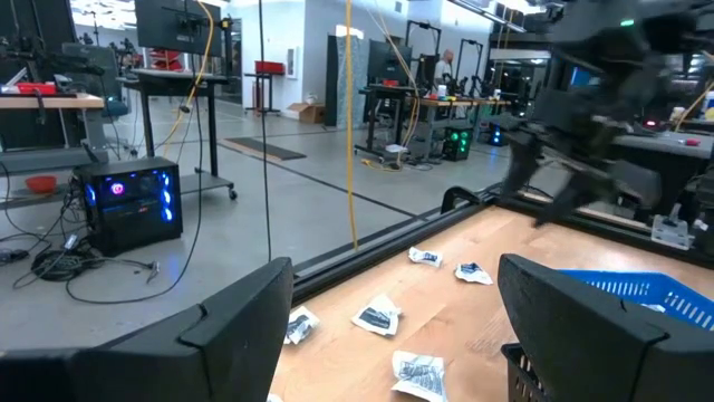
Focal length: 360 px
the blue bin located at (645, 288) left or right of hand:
right
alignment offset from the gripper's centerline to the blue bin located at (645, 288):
0.314 m right and 0.174 m down
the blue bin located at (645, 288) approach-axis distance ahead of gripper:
0.255 m
